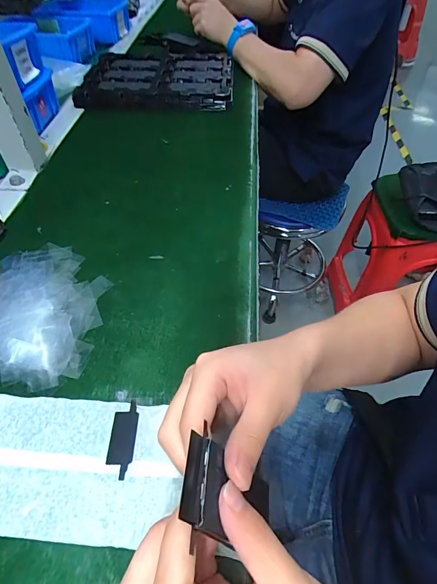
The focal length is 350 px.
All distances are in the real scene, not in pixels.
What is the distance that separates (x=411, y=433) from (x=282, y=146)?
70.0cm

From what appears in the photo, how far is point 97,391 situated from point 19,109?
364 mm

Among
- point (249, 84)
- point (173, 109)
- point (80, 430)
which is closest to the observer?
point (80, 430)

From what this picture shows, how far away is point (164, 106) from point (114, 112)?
0.08m

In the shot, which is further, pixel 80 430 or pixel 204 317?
pixel 204 317

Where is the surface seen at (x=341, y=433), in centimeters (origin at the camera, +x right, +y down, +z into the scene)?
(16.3, 18.7, 46.4)

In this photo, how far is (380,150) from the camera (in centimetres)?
91.0

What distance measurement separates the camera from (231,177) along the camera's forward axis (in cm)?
46.8

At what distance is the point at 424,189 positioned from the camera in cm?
90.4

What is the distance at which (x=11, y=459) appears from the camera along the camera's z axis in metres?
0.25

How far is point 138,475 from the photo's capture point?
244mm

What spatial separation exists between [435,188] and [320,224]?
0.959 ft

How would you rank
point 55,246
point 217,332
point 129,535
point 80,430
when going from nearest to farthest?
1. point 129,535
2. point 80,430
3. point 217,332
4. point 55,246

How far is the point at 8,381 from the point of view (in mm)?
287

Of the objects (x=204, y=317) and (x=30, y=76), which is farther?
(x=30, y=76)

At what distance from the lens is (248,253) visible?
1.253 ft

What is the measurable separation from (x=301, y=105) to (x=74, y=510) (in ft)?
2.44

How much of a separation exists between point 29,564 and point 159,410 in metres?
0.12

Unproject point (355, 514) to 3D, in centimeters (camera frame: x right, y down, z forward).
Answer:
(13.3, 21.6, 34.1)

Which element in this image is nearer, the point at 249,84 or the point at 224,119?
the point at 224,119

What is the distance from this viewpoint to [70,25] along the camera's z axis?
0.76 metres

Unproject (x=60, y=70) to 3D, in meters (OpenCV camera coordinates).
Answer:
(-0.284, -0.399, 0.629)

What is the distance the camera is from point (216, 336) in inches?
12.47
